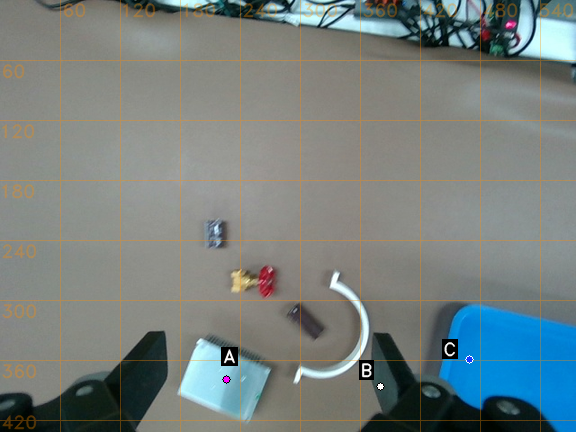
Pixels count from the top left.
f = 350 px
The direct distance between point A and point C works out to 413 millimeters.
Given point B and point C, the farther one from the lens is point C.
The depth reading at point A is 576 millimeters.
